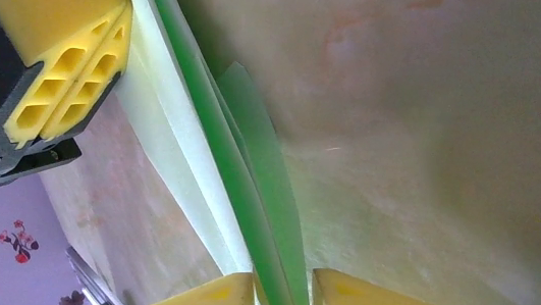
What 3D move, in the hand's own frame, puts the fingertips on the standing green folds at pixel x=241, y=163?
Left by 0.4 in / up by 0.8 in / forward by 0.9 in

